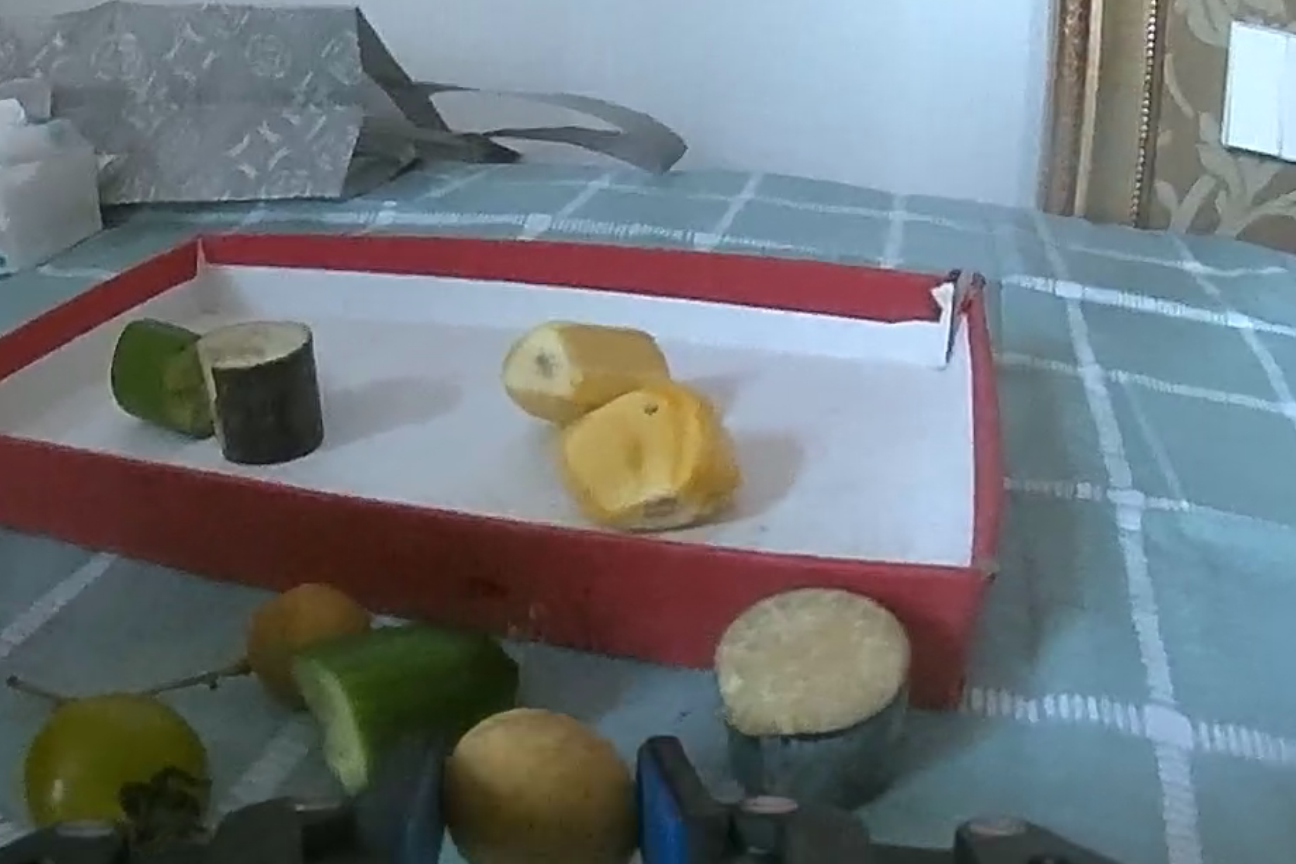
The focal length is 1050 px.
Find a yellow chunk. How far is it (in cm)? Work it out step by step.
Pixel: (652, 456)
Opposite edges: (572, 494), (726, 433)
Span in the image = √((726 − 572)² + (494 − 433)²) = 166 px
Physical span ≈ 4.4 cm
Depth = focal length × physical span / span in the image = 1050 × 4.4 / 166 = 27.8 cm
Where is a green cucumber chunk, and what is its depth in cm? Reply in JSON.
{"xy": [386, 685], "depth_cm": 18.7}
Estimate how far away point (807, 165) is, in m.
0.796
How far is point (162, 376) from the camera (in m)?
0.317
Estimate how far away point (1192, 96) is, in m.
0.588
